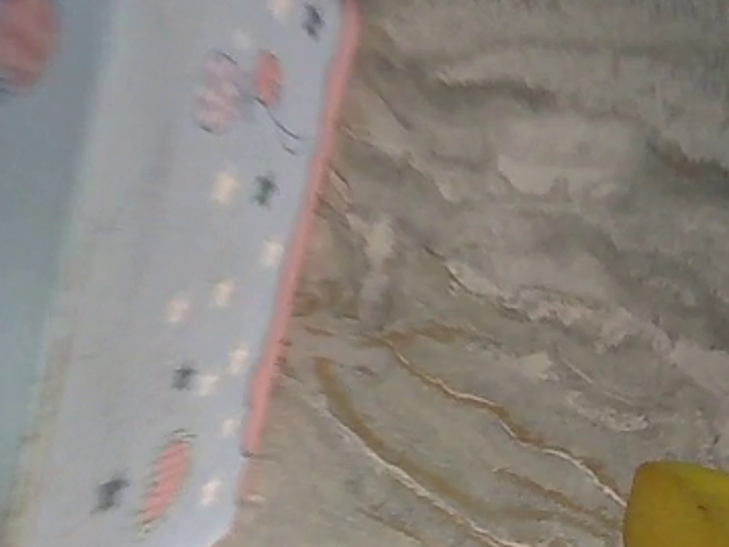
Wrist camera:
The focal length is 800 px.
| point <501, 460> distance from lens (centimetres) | 15.1 |
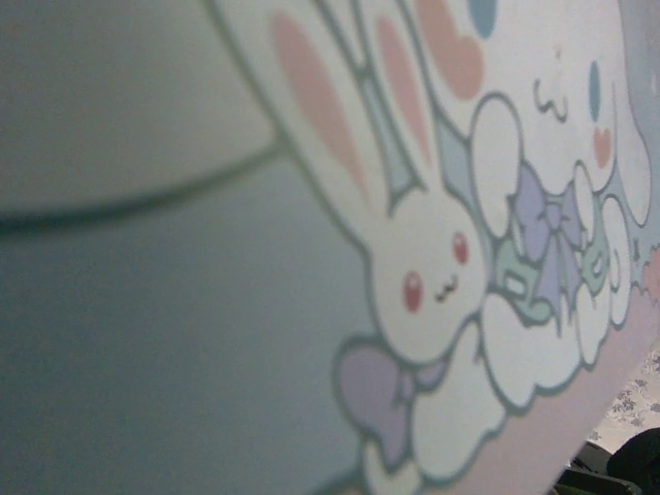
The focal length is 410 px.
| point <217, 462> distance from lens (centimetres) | 3.4 |
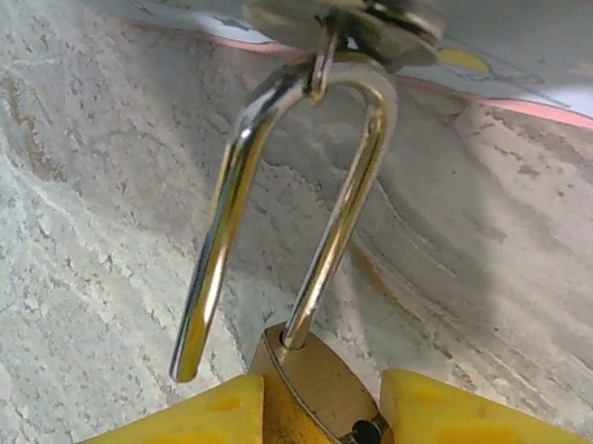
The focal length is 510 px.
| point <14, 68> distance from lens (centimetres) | 13.8 |
